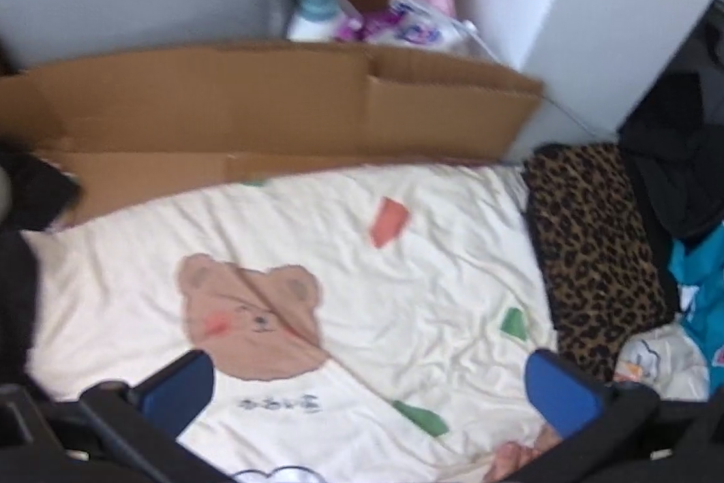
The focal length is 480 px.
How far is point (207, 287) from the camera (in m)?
0.689
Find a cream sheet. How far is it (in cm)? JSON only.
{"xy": [308, 251], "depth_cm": 73.4}
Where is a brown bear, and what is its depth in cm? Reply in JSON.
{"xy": [250, 310], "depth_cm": 68.1}
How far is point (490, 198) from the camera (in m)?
0.794
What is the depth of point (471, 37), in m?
0.672
